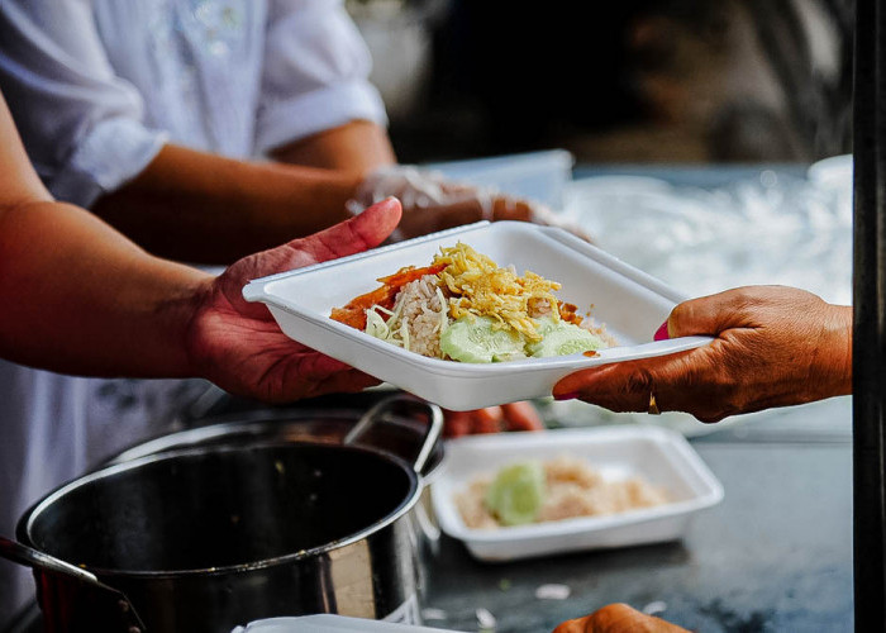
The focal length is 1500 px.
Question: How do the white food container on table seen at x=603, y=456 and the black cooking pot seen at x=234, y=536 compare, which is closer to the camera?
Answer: The black cooking pot.

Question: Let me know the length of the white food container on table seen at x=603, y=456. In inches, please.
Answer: Approximately 8.2in.

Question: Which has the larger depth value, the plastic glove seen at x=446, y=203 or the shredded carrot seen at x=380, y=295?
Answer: The plastic glove.

